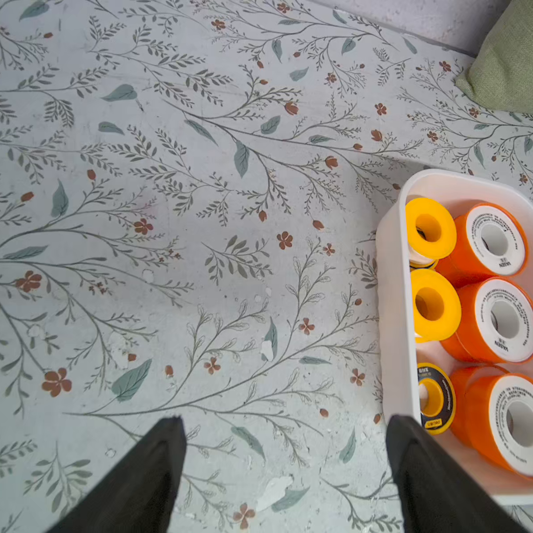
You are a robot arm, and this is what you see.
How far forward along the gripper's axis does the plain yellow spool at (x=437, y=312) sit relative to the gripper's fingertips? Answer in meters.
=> 0.155 m
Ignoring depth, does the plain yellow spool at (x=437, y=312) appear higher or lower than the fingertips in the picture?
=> higher
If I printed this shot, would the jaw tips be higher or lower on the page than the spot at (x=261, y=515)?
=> higher
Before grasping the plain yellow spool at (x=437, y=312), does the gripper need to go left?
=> nope
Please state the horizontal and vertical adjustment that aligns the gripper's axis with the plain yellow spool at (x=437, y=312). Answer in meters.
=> 0.127 m to the right, 0.067 m down
